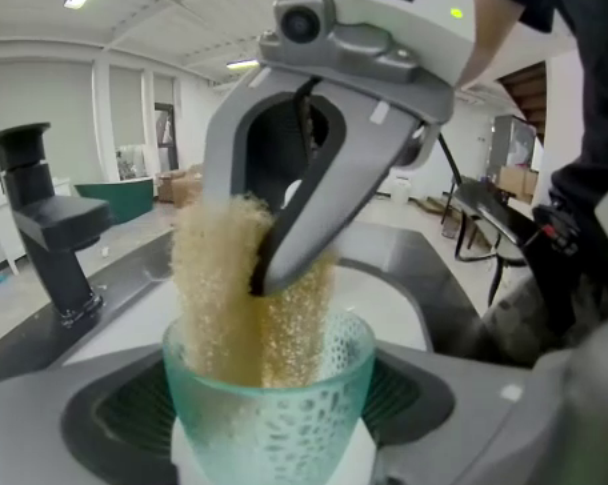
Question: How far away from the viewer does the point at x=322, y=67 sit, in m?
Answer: 0.101m

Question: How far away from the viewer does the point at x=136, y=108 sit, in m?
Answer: 2.405m

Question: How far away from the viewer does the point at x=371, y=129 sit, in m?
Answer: 0.101m

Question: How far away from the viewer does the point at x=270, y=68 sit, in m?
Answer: 0.104m

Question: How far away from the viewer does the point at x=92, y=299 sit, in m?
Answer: 0.132m

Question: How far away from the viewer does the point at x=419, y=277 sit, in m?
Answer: 0.264m

